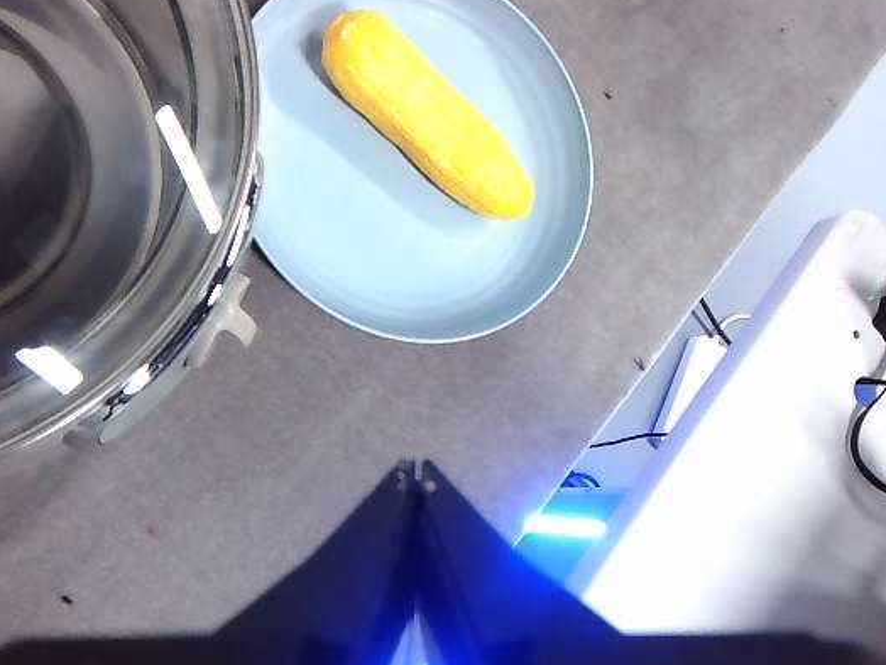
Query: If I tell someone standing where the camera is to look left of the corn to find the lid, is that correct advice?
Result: Yes.
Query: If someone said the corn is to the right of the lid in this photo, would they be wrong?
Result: No.
